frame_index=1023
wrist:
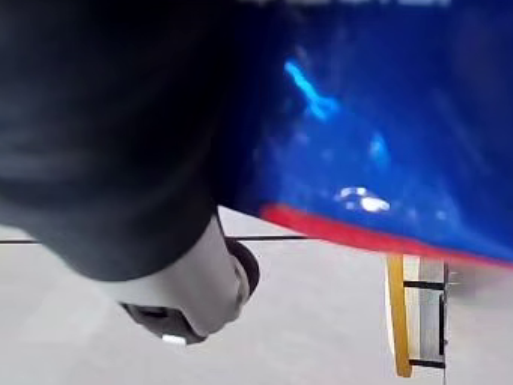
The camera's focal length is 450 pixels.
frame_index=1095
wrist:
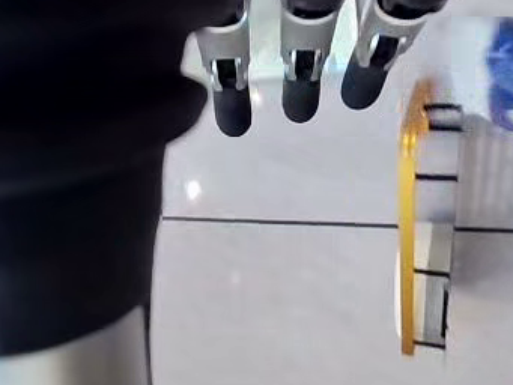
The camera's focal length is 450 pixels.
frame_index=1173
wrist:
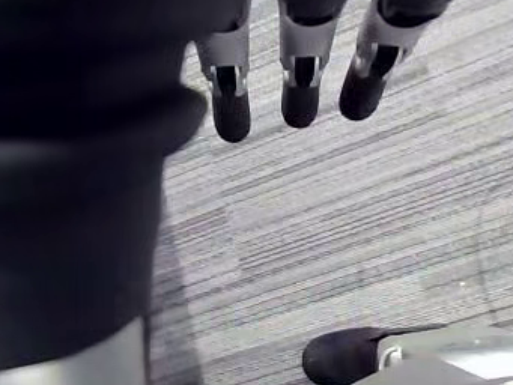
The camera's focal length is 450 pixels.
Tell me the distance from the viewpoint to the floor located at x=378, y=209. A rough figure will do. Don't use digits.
twenty-five inches
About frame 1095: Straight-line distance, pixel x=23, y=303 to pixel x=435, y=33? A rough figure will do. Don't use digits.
eighteen inches
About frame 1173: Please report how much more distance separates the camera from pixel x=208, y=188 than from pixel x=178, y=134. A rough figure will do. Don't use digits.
twenty-seven inches
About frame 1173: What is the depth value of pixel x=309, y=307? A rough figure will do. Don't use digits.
twenty-five inches
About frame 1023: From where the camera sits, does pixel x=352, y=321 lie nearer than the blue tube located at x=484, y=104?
no
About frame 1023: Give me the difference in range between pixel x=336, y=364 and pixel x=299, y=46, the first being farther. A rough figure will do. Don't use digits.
twenty-three inches
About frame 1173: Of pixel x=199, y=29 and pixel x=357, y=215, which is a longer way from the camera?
pixel x=357, y=215
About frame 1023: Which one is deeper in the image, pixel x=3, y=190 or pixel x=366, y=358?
pixel x=366, y=358
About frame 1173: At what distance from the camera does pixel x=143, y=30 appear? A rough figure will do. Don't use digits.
two inches
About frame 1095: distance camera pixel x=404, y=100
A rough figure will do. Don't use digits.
nineteen inches
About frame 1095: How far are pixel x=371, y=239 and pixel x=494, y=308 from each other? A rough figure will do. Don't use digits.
seven inches
